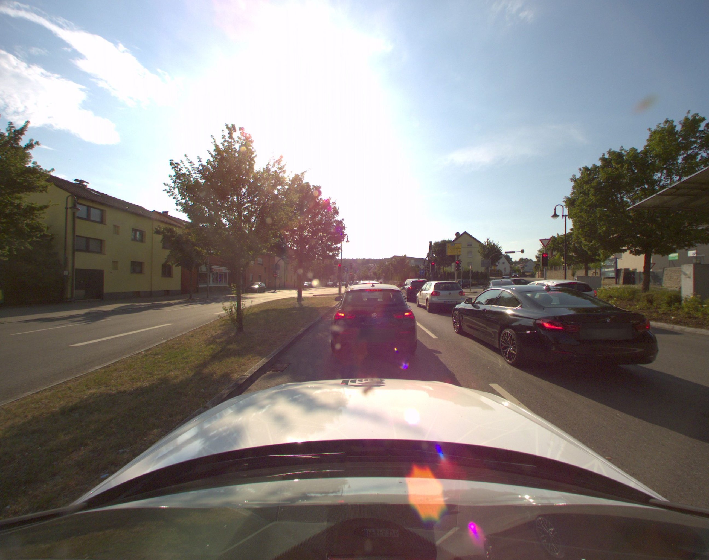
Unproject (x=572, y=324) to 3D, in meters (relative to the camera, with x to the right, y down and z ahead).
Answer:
(3.15, 0.67, 3.92)

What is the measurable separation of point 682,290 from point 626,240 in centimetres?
422

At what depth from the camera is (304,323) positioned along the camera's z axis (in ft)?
28.6

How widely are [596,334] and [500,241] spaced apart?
58.6m

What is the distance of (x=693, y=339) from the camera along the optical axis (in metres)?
6.28

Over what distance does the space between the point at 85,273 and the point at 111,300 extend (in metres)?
2.55

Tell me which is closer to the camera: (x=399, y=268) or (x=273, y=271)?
(x=273, y=271)

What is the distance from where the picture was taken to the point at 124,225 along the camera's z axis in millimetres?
21454

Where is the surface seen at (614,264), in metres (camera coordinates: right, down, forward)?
(35.29, -1.95, 36.71)

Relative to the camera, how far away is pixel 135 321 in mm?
10673

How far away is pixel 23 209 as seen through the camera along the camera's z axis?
37.5 feet

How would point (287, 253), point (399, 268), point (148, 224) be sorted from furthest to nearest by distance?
point (399, 268), point (148, 224), point (287, 253)

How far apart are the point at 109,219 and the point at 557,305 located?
27.6m

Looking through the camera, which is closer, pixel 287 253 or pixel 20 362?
pixel 20 362

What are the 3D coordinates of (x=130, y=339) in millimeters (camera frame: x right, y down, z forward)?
(-6088, 1603, 7056)

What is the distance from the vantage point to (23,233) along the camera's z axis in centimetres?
1173

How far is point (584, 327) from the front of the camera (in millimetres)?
3894

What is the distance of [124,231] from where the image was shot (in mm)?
21432

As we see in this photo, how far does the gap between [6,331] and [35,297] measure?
38.6 feet

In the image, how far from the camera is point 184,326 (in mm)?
9105

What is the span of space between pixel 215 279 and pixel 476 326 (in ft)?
126

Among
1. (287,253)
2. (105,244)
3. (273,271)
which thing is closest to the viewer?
(287,253)

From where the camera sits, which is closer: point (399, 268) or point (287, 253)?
point (287, 253)
